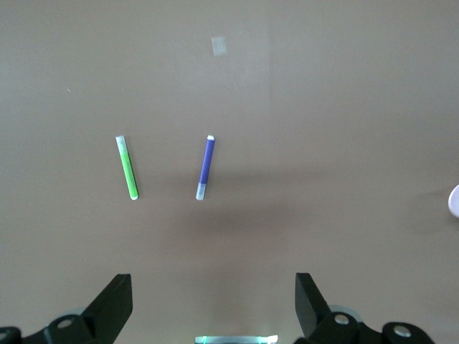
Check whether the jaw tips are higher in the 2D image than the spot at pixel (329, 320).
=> yes
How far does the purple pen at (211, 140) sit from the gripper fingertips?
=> about 38.9 centimetres
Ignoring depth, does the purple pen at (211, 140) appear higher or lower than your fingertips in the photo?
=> higher
